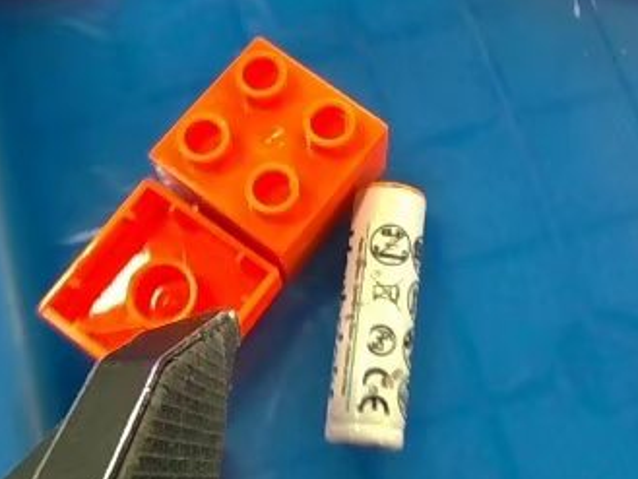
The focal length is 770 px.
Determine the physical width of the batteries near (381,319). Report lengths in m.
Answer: 0.014 m
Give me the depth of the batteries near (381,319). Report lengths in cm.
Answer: 13.6 cm
